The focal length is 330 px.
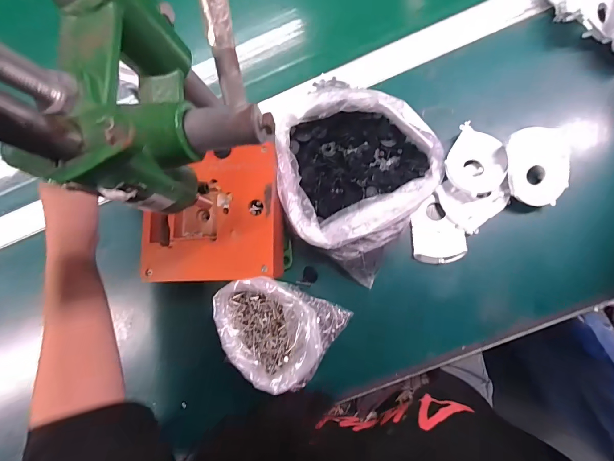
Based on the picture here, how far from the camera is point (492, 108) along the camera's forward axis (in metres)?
0.39

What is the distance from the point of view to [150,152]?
21.3cm

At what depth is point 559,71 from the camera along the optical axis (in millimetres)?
383

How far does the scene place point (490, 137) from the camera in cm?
37.4

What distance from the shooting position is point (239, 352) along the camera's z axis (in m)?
0.34

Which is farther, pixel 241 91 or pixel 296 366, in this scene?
pixel 296 366

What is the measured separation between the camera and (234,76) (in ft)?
0.67

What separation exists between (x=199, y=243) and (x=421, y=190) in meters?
0.25

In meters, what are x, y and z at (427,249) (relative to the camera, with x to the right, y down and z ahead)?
(0.142, 0.022, 0.384)

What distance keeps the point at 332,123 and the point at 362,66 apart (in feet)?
0.31

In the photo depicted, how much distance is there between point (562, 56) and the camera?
1.261 ft

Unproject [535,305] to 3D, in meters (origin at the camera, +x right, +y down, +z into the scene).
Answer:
(0.262, 0.085, 0.367)

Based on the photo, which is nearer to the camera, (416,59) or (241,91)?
(241,91)

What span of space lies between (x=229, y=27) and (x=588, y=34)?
437 mm

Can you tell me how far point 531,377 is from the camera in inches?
26.60

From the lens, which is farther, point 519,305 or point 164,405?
point 164,405

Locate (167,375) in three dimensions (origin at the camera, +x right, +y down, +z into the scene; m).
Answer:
(-0.175, 0.183, 0.441)

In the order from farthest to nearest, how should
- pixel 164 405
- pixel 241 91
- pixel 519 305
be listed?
pixel 164 405 > pixel 519 305 > pixel 241 91

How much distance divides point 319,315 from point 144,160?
239 mm

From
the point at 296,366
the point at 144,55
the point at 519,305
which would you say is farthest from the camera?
the point at 519,305

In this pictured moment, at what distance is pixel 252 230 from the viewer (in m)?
0.37

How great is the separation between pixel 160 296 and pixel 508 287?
0.44m

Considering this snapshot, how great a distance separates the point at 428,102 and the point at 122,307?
1.543ft
